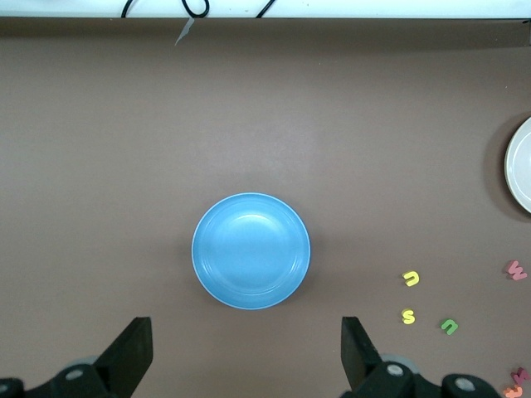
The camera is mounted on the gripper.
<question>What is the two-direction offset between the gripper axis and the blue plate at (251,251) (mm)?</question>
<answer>left 18 mm and down 57 mm</answer>
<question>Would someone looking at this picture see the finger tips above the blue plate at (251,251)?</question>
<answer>no</answer>
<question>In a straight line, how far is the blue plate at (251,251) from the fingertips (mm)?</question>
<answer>395 mm</answer>
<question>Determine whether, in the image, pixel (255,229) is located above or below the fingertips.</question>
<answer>above</answer>
